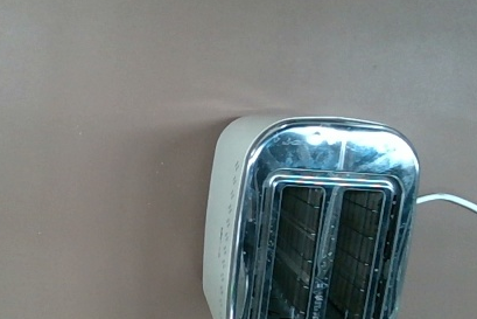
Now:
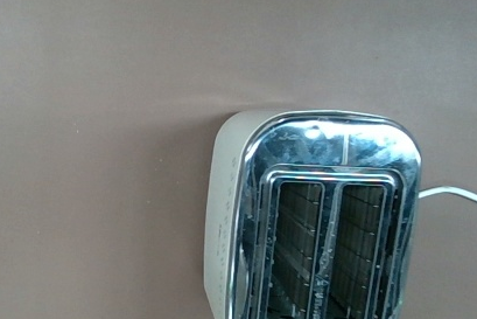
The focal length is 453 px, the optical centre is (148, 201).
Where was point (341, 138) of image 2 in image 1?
[342, 144]
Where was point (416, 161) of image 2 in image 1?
[415, 168]
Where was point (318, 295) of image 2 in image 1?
[318, 297]
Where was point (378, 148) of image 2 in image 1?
[378, 155]
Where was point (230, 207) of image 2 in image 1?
[232, 210]
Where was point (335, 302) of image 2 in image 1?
[333, 305]
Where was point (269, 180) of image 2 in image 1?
[272, 184]
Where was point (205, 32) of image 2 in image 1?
[208, 37]
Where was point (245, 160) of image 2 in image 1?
[248, 164]
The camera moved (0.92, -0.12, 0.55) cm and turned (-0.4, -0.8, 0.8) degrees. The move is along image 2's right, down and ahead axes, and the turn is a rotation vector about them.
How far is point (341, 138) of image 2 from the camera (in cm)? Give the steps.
Same point in image 1: (342, 144)
Lens distortion: small
Without the rotation = (342, 144) rotated by (0.4, 0.8, -0.8) degrees = (349, 138)
Disparity in x = 349 − 341 = 8 px, too small to triangulate
Depth by eye ≈ 35.8 cm
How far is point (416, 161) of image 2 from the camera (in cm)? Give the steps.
Same point in image 1: (415, 168)
Lens distortion: small
Without the rotation = (415, 168) rotated by (0.4, 0.8, -0.8) degrees = (423, 161)
Disparity in x = 423 − 416 = 7 px, too small to triangulate
Depth by eye ≈ 36.5 cm
